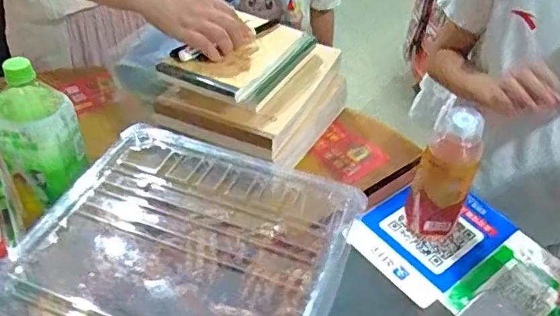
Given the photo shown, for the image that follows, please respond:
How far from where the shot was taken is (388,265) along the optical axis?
27.55 inches

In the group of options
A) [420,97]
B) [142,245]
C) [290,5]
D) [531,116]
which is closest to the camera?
[142,245]

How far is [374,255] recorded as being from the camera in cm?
70.3

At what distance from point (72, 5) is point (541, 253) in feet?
2.976

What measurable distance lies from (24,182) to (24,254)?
165mm

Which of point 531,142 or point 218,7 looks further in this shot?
point 531,142

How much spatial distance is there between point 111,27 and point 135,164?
537 mm

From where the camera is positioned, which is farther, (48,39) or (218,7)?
(48,39)

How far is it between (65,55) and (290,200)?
2.424ft

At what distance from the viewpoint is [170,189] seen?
61.3 centimetres

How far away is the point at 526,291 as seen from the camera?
2.176 ft

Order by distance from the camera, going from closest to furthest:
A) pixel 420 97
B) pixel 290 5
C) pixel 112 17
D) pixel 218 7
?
pixel 218 7
pixel 112 17
pixel 290 5
pixel 420 97

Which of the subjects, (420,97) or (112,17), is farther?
(420,97)

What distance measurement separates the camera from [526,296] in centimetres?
66.3

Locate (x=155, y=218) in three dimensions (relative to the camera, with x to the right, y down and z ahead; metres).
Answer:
(-0.138, 0.067, 0.591)

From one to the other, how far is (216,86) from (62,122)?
198 millimetres

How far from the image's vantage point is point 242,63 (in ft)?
2.472

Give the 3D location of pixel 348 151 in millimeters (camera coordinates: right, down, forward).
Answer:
(109, -10, 850)

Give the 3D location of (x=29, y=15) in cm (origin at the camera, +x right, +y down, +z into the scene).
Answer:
(-49.2, -28.1, 104.7)

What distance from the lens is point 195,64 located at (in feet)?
2.450

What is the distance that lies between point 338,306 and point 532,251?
0.281m

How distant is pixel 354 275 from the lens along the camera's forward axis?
780 mm

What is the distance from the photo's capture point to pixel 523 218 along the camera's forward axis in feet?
2.922
